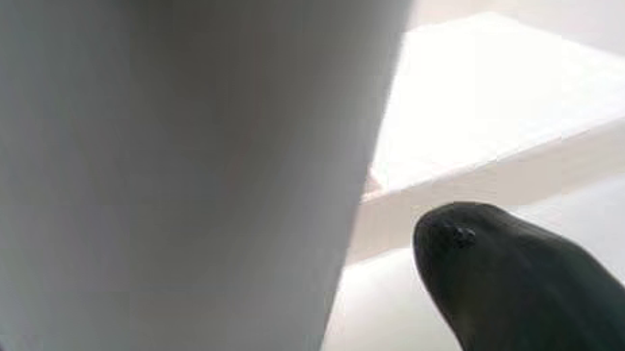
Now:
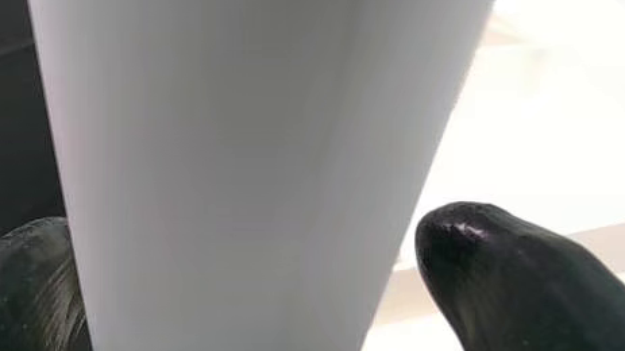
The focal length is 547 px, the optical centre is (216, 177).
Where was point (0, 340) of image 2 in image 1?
on the gripper
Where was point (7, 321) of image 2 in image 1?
on the gripper
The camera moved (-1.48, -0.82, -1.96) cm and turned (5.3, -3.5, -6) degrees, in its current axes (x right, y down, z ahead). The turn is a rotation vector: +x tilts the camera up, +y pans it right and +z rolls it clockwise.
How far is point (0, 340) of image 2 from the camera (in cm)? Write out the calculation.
In image 1: it moves with the camera, so can't triangulate
Estimated depth ≈ 6.4 cm
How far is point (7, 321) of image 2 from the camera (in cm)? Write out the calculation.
In image 1: it moves with the camera, so can't triangulate
Estimated depth ≈ 6.7 cm
